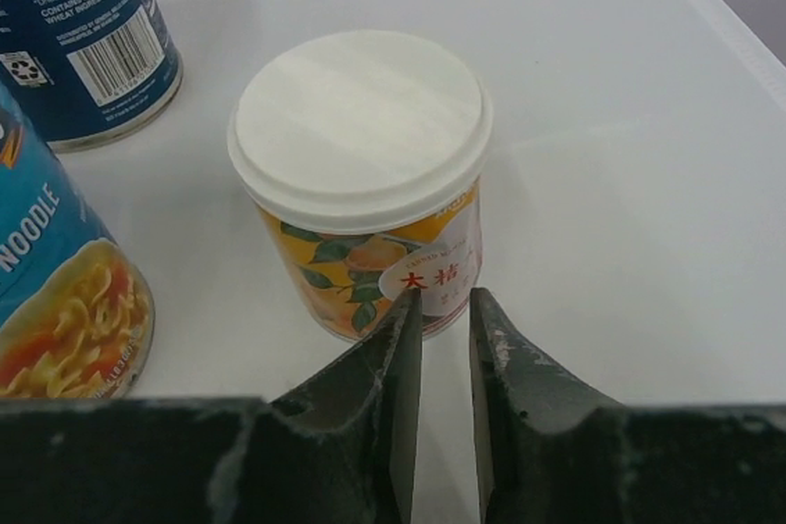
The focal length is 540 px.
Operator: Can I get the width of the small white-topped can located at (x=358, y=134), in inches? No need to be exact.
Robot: Maybe 2 inches.
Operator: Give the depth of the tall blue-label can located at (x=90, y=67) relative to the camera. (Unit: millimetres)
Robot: I'd say 203 millimetres.
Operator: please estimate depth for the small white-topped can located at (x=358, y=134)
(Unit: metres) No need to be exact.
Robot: About 0.13 metres from the camera.
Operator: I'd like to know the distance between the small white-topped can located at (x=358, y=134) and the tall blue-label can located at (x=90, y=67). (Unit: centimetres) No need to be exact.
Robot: Looks like 14 centimetres.
